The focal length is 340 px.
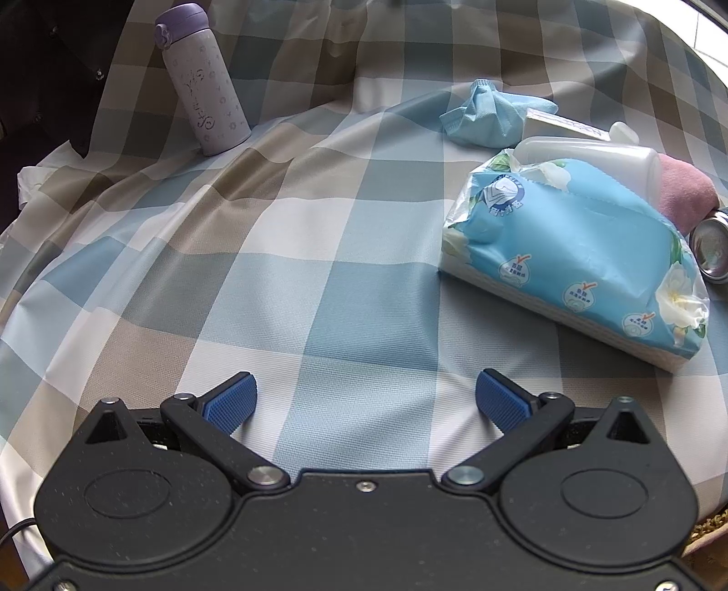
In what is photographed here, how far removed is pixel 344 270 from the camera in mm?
188

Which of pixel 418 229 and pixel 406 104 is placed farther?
pixel 406 104

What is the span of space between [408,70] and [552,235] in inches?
13.42

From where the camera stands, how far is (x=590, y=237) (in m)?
0.125

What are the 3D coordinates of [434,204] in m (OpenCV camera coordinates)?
(0.046, -0.063, 0.222)

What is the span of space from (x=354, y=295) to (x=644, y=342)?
148 mm

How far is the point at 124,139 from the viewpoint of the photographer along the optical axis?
329 millimetres

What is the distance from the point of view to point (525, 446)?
0.065 m

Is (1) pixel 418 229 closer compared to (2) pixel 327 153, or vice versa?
(1) pixel 418 229

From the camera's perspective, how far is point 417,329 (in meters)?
0.160

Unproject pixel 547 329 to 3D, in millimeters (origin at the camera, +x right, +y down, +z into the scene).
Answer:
(90, 16, 151)

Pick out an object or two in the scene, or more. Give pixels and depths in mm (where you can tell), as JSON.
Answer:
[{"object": "pink towel", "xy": [683, 191]}, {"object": "metal can", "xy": [712, 250]}, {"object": "purple flask", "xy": [200, 82], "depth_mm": 274}, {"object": "small white box", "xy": [564, 125], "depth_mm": 204}, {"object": "blue tissue pack", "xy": [578, 255], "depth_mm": 125}, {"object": "white plastic bottle", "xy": [592, 159]}]

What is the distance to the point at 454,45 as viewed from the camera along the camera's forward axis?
1.091 feet

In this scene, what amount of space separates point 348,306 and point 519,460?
122 mm

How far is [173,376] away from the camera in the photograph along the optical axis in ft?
0.495

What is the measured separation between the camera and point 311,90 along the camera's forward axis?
35.8cm

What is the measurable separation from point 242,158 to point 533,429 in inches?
11.39

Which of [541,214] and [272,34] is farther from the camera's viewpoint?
[272,34]
